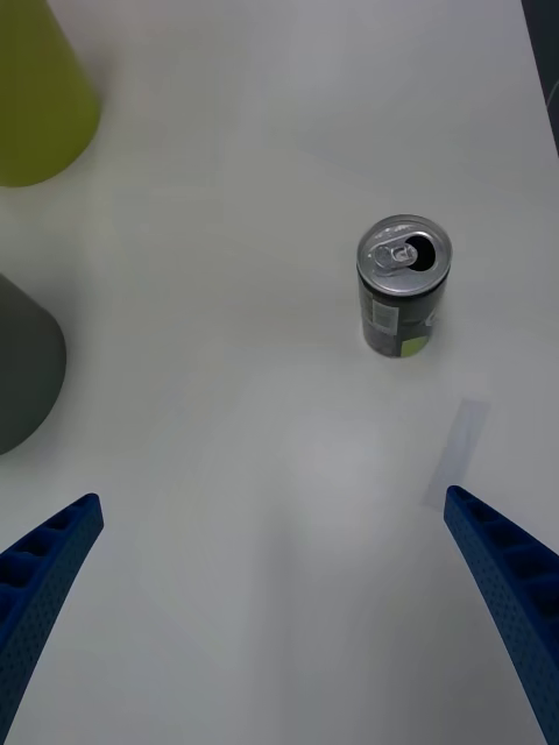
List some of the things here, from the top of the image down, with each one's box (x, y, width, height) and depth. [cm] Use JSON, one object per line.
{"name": "green cup", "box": [0, 0, 100, 186], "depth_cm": 42.7}
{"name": "dark gray cup", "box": [0, 275, 66, 179], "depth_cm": 34.4}
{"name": "clear tape strip", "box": [422, 399, 68, 112], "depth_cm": 31.4}

